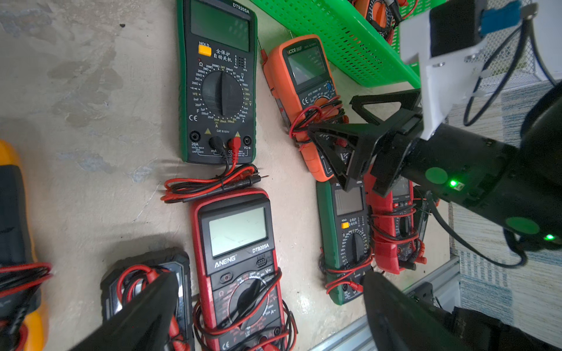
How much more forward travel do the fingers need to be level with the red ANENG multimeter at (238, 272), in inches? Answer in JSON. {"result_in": 2.8}
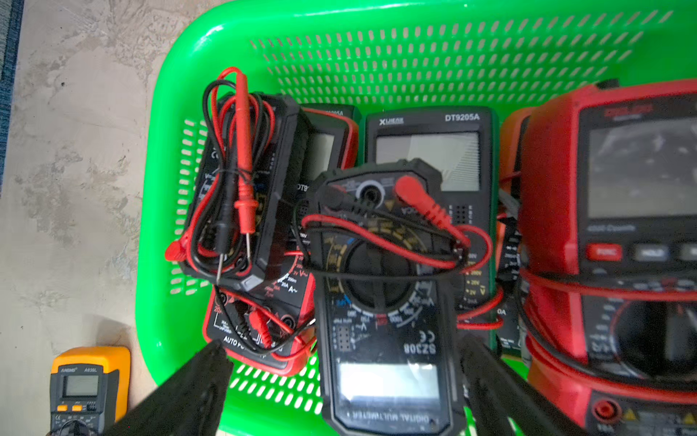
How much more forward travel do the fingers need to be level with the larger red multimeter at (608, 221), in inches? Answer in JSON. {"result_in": 1.3}
